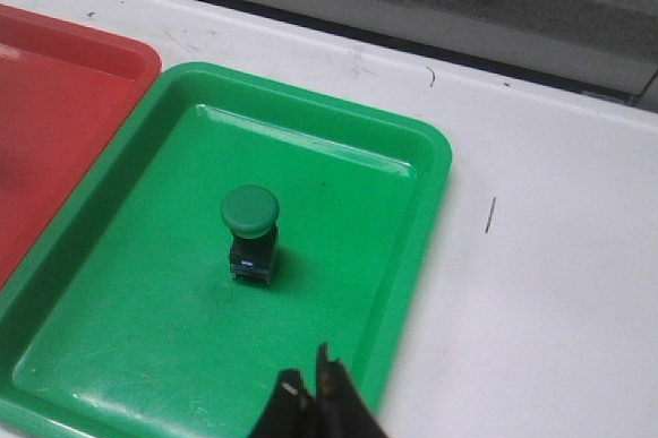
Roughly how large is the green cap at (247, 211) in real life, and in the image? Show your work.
True size ≈ 3.5 cm
Endpoints: (231, 229), (268, 191)
Size in the image = √((268 - 231)² + (229 - 191)²) = 53 px
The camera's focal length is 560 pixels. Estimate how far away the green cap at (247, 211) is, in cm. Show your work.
Distance = focal length · true size / size in the image = 560 · 3.5 / 53 = 37.0 cm
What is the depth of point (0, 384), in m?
0.36
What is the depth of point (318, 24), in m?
0.56
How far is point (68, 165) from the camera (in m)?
0.46
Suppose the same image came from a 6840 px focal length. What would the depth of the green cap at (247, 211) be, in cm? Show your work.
Distance = focal length · true size / size in the image = 6840 · 3.5 / 53 = 451.7 cm
